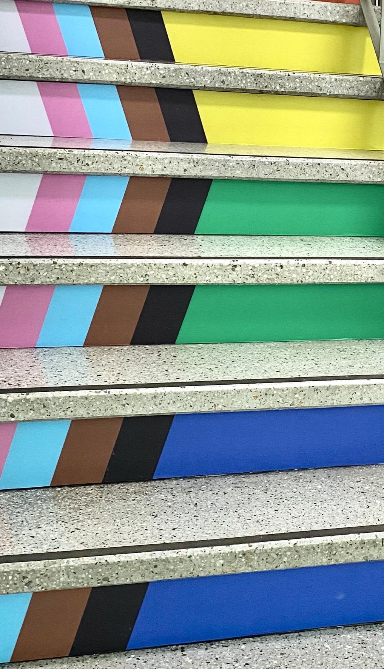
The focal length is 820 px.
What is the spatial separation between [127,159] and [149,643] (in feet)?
3.18

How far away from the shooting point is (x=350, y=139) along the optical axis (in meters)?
2.10

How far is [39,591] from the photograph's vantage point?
123 cm

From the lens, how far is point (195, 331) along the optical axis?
5.52ft

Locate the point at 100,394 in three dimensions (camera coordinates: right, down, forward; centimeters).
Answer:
(-15, 10, 139)

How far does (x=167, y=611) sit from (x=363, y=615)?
34cm

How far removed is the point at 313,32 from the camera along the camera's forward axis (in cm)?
215

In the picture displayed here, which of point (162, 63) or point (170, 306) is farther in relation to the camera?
point (162, 63)

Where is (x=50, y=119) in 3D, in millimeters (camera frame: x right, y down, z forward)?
(-327, -500, 1919)

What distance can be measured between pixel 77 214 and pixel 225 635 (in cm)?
93

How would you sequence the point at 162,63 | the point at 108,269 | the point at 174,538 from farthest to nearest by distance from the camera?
1. the point at 162,63
2. the point at 108,269
3. the point at 174,538

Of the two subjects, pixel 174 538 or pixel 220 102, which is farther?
pixel 220 102

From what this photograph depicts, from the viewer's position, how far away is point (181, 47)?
81.7 inches

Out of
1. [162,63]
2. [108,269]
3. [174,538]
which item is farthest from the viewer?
[162,63]

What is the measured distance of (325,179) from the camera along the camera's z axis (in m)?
1.84

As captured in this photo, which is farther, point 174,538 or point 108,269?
point 108,269

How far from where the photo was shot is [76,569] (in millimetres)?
1224

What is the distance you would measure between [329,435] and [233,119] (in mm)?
890

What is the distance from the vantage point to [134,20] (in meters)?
2.03

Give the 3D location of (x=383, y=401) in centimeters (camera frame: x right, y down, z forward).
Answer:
(36, 13, 152)

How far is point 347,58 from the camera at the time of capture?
7.18 feet

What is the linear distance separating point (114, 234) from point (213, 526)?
743 millimetres

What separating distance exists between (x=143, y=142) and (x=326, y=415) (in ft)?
2.78
